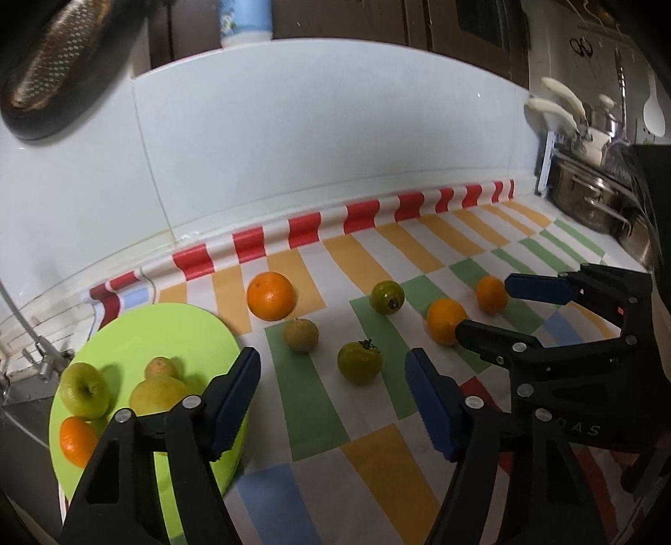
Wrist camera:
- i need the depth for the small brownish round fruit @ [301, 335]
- 18.0 cm
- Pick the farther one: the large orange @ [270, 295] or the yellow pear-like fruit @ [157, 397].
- the large orange
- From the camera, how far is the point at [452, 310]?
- 17.5 cm
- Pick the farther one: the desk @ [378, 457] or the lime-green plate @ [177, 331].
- the lime-green plate
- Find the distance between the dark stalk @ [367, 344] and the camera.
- 16.6 cm
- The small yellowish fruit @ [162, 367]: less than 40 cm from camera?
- yes
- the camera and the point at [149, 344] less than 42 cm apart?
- yes
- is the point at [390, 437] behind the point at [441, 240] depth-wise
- no
